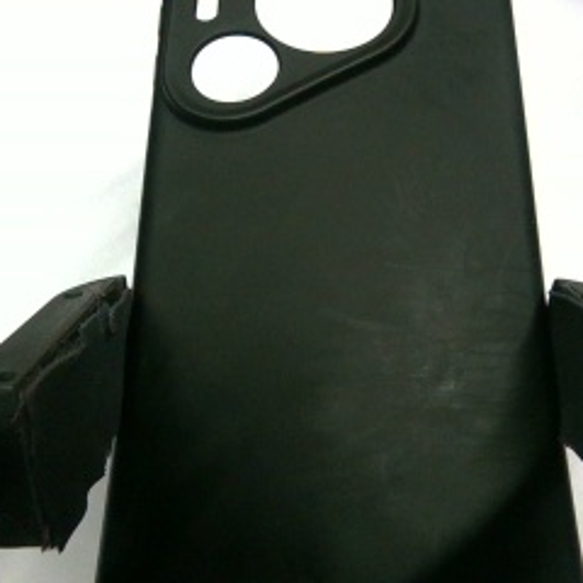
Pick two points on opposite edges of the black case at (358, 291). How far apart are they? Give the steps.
True size ~ 6.7 cm
Edges: (137, 291), (542, 291)
Size in pixels = 542 - 137 = 405 px
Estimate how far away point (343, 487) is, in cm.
7.8
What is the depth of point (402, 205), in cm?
9.2
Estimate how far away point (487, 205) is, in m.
0.092
